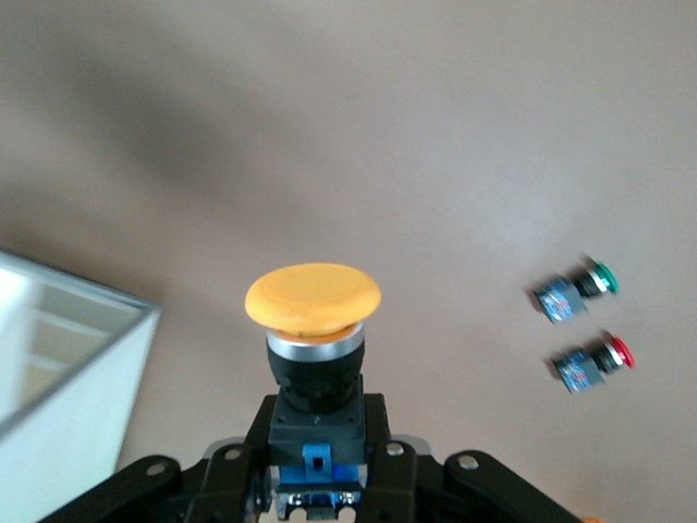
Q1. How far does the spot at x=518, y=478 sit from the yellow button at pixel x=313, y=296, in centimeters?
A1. About 7.0 centimetres.

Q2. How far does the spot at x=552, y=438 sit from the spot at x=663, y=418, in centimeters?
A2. About 13.8 centimetres.

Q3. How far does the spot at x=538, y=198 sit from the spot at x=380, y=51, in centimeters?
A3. About 23.0 centimetres.

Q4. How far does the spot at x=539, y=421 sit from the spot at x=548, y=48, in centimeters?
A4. About 43.6 centimetres.

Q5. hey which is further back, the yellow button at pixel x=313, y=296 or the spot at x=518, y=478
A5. The yellow button at pixel x=313, y=296.

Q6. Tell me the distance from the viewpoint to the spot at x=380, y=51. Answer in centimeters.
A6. About 42.7 centimetres.

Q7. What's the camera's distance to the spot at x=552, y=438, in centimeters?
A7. About 54.2 centimetres.

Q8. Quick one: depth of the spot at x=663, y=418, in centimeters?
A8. About 52.8 centimetres.

